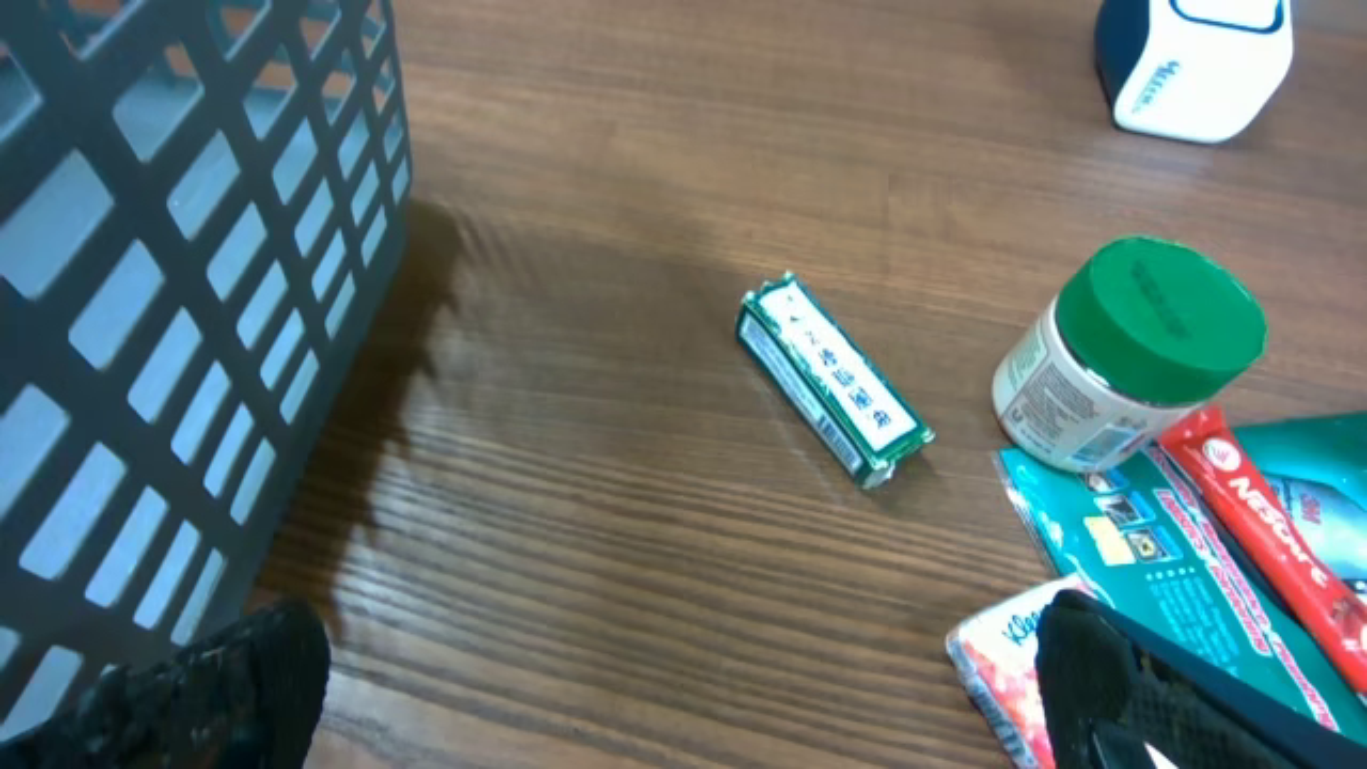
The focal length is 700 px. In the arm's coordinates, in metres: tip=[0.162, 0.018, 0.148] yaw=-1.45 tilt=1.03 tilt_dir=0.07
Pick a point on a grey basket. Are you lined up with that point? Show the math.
Grey basket: at (163, 306)
Spot straight below the gripper: (634, 750)
Gap right in the image ≈ -0.115 m
Gap up in the image ≈ 0.074 m
Image right, in the arm's axes = (cos(yaw), sin(yaw)) = (cos(-1.45), sin(-1.45)) = (0.121, -0.993)
Image up, in the arm's axes = (-sin(yaw), cos(yaw)) = (0.993, 0.121)
Move = gap right × image right + gap up × image up = -0.115 × (0.121, -0.993) + 0.074 × (0.993, 0.121) = (0.060, 0.123) m
Goal = tip + move = (0.162, 0.018) + (0.060, 0.123) = (0.222, 0.141) m
Length of the move = √(0.060² + 0.123²) = 0.137 m
Lined up (within 0.02 m)? 0.137 ≥ 0.02, so no
